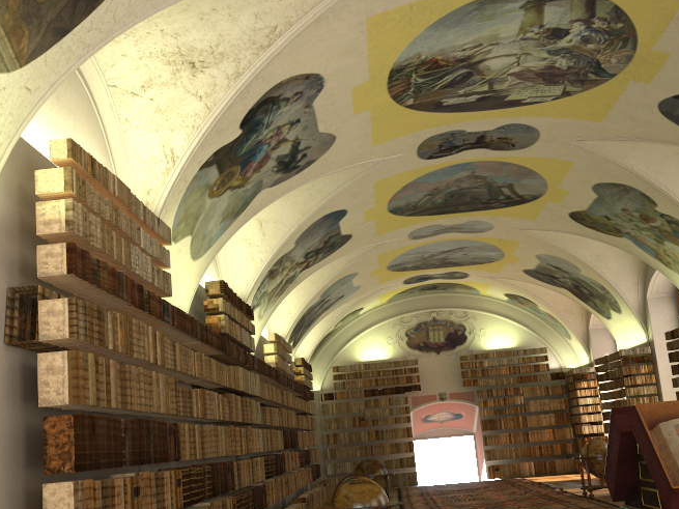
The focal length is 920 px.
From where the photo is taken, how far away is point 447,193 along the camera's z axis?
22098 millimetres

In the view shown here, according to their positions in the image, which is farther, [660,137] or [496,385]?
[496,385]

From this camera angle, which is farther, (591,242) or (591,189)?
(591,242)

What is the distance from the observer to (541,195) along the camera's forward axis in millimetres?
22181

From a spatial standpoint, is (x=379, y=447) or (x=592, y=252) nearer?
(x=592, y=252)

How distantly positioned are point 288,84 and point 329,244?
10.4m

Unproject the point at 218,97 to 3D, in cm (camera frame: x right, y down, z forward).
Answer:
(-155, -200, 1172)

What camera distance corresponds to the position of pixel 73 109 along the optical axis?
34.6 ft

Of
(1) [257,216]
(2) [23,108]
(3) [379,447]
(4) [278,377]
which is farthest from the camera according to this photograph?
(3) [379,447]

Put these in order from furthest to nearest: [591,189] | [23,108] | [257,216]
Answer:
[591,189]
[257,216]
[23,108]

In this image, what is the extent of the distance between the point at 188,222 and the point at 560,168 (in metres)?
9.57

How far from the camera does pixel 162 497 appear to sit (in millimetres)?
10275

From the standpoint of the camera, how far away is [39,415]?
339 inches

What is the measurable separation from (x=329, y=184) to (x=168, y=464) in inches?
291

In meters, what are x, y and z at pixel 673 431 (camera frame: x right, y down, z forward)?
(2.26, 1.20, 6.28)

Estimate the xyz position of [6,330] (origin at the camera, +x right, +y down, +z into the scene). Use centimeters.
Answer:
(-291, 66, 798)

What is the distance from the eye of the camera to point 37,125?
9314 millimetres

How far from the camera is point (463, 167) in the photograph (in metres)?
20.1

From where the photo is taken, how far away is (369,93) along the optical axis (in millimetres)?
14453

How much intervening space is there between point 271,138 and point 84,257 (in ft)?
19.7

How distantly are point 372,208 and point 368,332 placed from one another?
16342 mm

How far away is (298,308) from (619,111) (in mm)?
13371

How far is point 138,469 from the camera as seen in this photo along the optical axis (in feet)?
38.9
